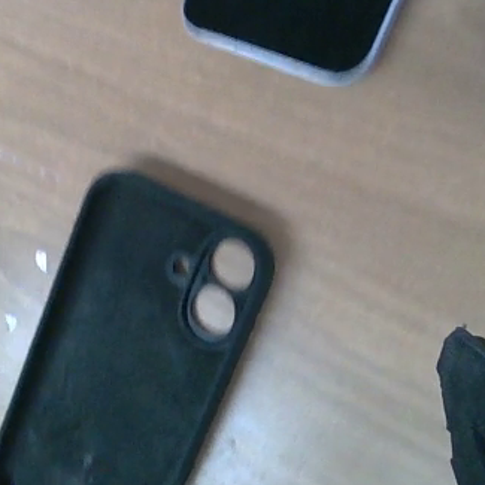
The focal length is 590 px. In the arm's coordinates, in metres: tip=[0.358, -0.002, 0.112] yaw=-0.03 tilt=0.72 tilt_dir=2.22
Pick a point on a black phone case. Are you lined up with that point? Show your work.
Black phone case: at (121, 387)
Spot straight below the gripper: (324, 296)
Offset right in the picture ≈ -0.075 m
Offset up in the picture ≈ -0.036 m
Picture right, in the arm's axes = (cos(yaw), sin(yaw)) = (cos(-0.03), sin(-0.03)) = (1.000, -0.030)
Picture up, in the arm's axes = (-sin(yaw), cos(yaw)) = (0.030, 1.000)
Move = offset right * picture right + offset up * picture up = -0.075 * (1.000, -0.030) + (-0.036) * (0.030, 1.000) = (-0.076, -0.034) m
Target = tip + move = (0.358, -0.002) + (-0.076, -0.034) = (0.282, -0.036) m
Length of the move = sqrt((-0.076)^2 + (-0.034)^2) = 0.083 m
Lined up (within 0.02 m)? 0.083 >= 0.02, so no
